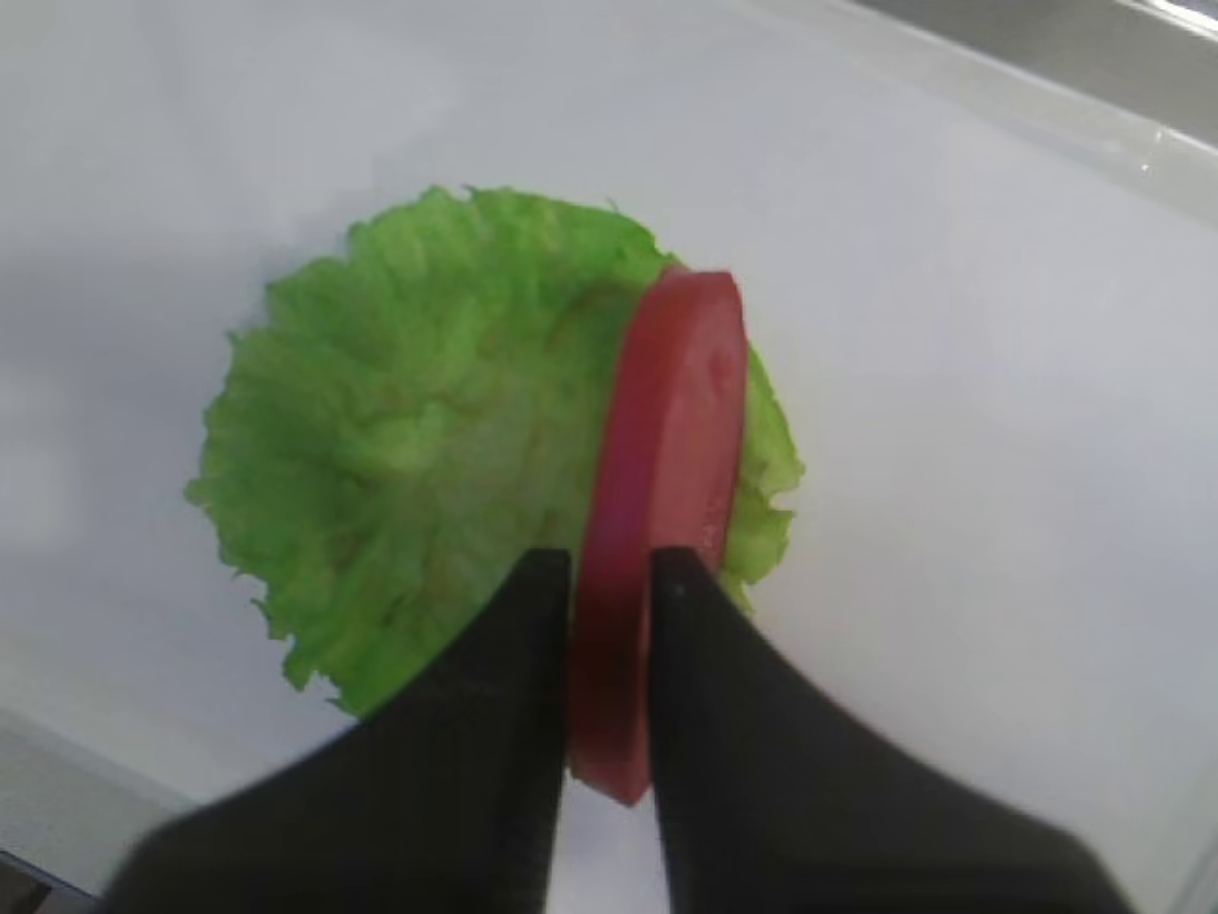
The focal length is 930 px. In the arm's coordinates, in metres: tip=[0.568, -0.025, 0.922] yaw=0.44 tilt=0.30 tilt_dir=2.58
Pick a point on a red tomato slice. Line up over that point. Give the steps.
Red tomato slice: at (670, 452)
Going straight down, the gripper lands at: (610, 618)
Error right in the picture ≈ 0.008 m
Error up in the picture ≈ 0.023 m
Picture right, in the arm's axes = (cos(yaw), sin(yaw)) = (cos(0.44), sin(0.44)) = (0.905, 0.426)
Picture up, in the arm's axes = (-sin(yaw), cos(yaw)) = (-0.426, 0.905)
Move = error right × picture right + error up × picture up = 0.008 × (0.905, 0.426) + 0.023 × (-0.426, 0.905) = (-0.003, 0.024) m
Target = tip + move = (0.568, -0.025) + (-0.003, 0.024) = (0.565, -0.001) m
Distance to move = √((-0.003)² + 0.024²) = 0.024 m
Lined up before the move (within 0.02 m)? 0.024 ≥ 0.02, so no
